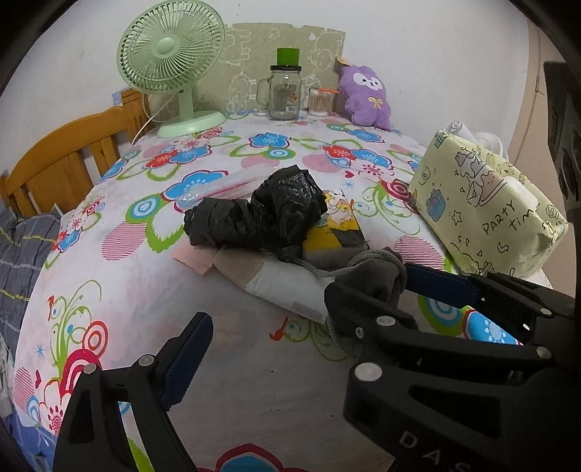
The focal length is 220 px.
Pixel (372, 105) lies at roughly 0.451 m from the camera.
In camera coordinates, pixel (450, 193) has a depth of 0.170 m.
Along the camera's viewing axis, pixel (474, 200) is 0.142 m out.
